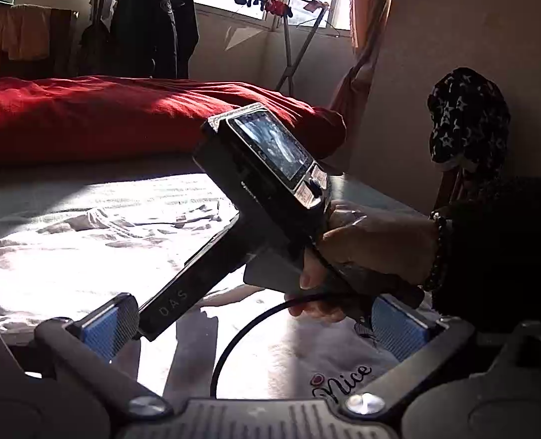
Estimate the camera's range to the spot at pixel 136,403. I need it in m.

~0.06 m.

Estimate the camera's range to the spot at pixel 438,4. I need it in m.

~1.57 m.

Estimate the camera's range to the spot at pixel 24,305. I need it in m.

~0.25 m.

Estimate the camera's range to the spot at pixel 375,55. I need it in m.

~1.94 m.

